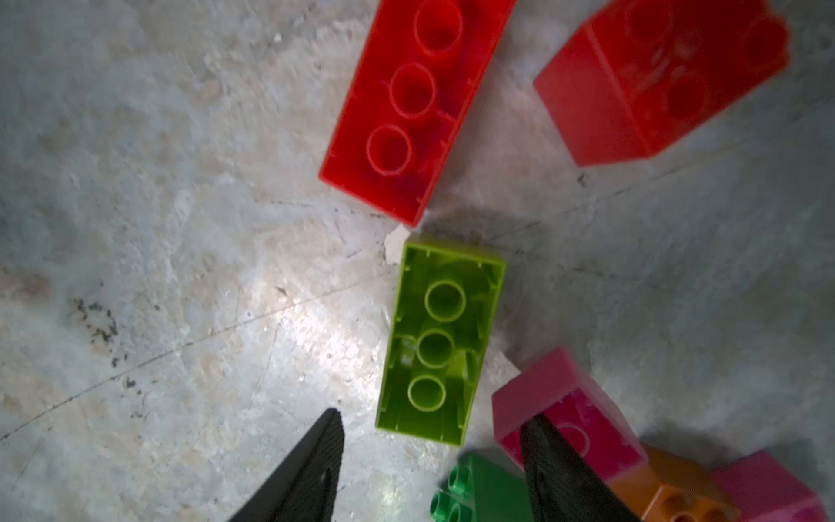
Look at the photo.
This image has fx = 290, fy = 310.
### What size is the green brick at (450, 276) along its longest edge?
6.4 cm

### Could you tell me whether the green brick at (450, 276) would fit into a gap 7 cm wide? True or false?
true

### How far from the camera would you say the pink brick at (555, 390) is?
9.1 cm

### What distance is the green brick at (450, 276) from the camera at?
9.3 cm

